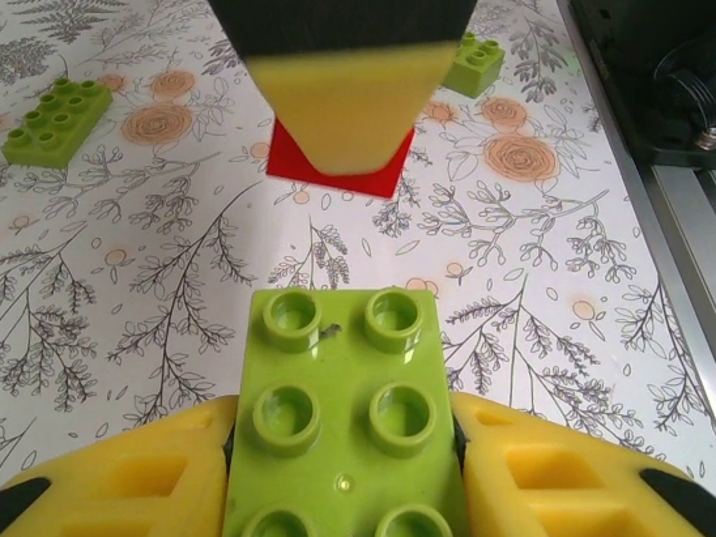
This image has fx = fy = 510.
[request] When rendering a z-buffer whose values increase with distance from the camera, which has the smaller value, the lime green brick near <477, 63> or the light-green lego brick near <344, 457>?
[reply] The light-green lego brick.
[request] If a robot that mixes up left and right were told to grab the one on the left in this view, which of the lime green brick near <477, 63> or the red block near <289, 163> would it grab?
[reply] The lime green brick.
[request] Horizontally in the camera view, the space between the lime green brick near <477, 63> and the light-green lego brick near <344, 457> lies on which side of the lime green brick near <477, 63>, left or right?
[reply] Left.
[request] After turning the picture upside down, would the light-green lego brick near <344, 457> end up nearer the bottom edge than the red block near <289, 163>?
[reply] No.
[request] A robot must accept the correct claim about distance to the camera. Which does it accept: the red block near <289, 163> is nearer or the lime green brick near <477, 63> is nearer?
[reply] The red block is nearer.
